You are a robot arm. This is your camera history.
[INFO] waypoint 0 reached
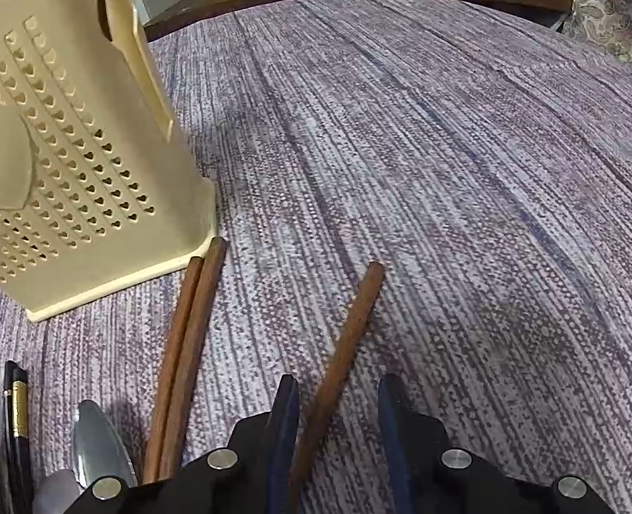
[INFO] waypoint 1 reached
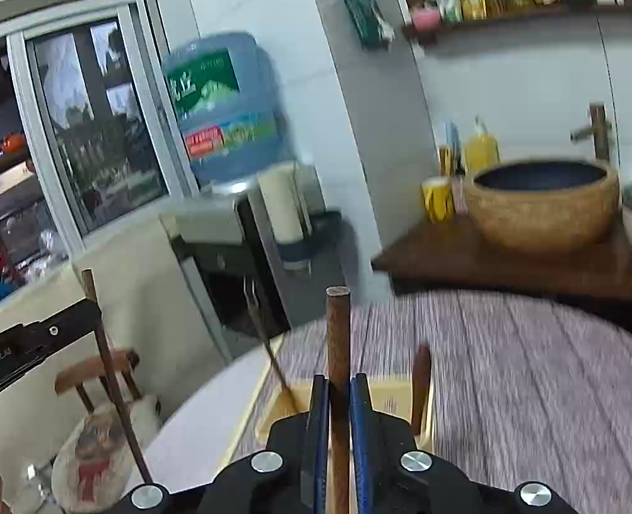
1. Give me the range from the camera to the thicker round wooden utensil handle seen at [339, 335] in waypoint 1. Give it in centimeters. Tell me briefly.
About 10.8 centimetres from the camera.
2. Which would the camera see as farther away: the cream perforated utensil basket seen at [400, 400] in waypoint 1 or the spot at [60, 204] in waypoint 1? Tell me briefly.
I think the spot at [60, 204] in waypoint 1.
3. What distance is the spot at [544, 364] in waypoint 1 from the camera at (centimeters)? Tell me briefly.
Approximately 45.3 centimetres.
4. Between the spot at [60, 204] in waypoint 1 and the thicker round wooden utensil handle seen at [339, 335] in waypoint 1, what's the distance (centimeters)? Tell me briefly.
About 104.9 centimetres, straight-line.
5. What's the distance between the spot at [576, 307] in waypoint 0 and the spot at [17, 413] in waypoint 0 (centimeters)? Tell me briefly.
Around 26.1 centimetres.
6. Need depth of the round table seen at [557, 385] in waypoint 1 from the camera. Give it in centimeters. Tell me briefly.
40.9 centimetres.
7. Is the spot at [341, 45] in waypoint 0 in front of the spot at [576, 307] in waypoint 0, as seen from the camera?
no
